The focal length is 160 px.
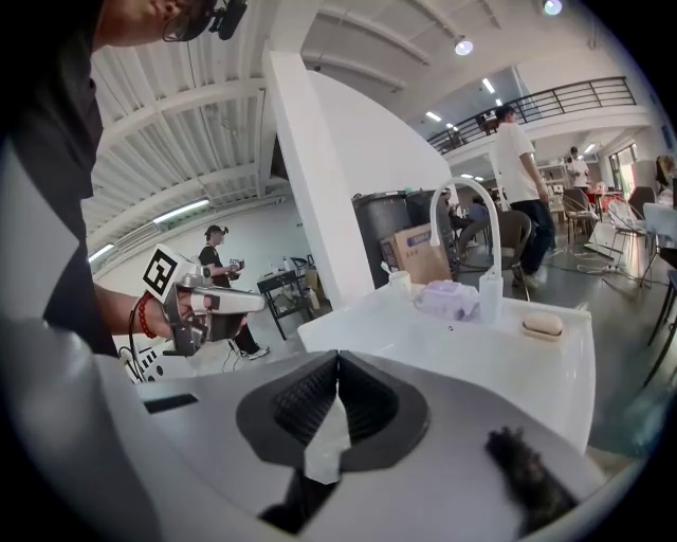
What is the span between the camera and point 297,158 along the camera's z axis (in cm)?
73.2

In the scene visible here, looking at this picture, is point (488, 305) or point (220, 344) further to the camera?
point (220, 344)

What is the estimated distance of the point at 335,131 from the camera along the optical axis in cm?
184.7

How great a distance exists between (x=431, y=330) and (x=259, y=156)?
292.7 cm

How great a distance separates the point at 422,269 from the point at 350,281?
0.62 meters

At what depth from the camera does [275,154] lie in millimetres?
2225

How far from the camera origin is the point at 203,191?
2.13m

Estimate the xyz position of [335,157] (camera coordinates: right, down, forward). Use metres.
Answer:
(-0.029, -0.662, 0.814)

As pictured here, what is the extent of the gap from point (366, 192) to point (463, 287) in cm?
203.0

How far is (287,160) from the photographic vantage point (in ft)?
2.84

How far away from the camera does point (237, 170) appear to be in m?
2.31

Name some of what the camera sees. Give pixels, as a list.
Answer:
- toothbrush (388, 272)

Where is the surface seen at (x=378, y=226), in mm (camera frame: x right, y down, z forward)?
(289, -349, 1192)

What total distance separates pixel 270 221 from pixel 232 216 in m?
0.97

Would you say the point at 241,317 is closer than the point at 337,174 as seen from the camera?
Yes

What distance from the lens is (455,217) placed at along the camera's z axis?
2.41m

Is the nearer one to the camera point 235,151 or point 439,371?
point 439,371

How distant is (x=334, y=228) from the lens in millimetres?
841
